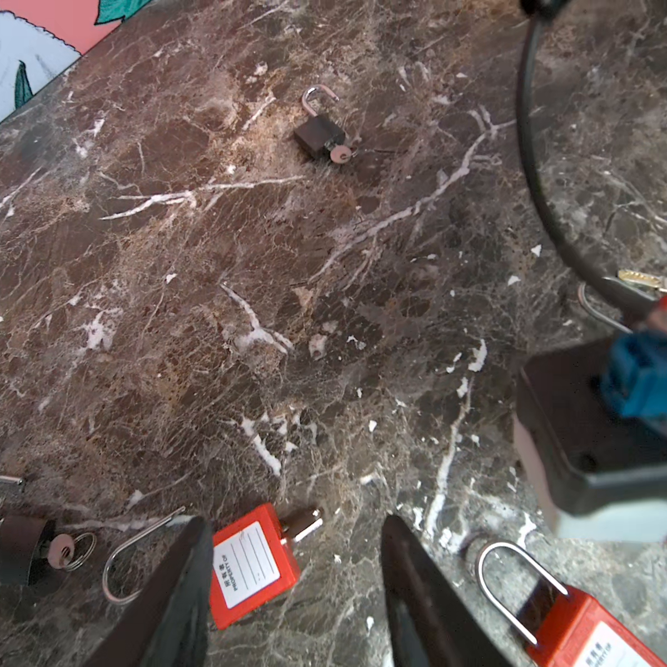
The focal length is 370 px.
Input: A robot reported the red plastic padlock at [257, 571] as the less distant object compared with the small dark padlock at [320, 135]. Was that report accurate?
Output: Yes.
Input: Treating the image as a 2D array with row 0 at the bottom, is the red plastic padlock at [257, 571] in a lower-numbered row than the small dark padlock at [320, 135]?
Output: Yes.
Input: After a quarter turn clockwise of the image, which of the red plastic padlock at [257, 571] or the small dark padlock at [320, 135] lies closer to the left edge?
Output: The red plastic padlock.
